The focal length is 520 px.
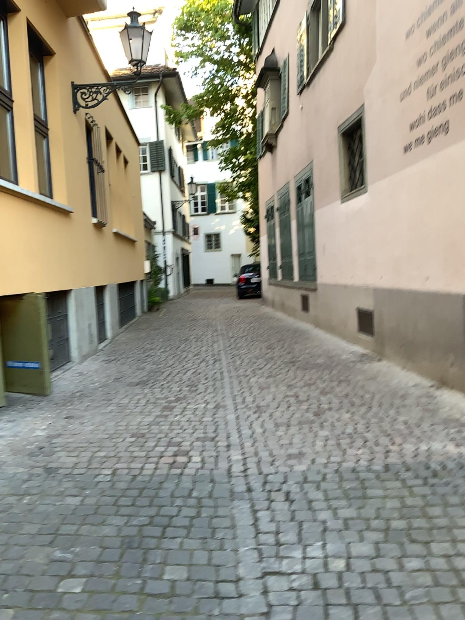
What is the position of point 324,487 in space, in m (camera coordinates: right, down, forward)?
(0.54, 1.07, 3.04)

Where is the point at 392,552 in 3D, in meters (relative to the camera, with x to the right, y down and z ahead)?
(0.72, 1.11, 2.32)

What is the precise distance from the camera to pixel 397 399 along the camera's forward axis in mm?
4527

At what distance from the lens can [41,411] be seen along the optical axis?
455cm

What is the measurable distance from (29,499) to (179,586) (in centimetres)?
119

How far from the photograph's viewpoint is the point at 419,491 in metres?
2.87

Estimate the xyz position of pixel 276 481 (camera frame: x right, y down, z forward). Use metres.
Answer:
(0.27, 1.08, 3.13)

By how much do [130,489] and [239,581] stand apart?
1.06m

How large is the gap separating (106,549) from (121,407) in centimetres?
239

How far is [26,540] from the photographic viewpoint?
2.46 metres

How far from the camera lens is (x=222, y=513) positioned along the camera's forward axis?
2.76 m

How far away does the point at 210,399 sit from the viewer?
491cm

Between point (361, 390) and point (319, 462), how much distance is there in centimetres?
163

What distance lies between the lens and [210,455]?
3584mm

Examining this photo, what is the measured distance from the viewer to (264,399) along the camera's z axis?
481 centimetres

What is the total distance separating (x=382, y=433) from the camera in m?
3.79

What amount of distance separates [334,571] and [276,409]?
91.8 inches
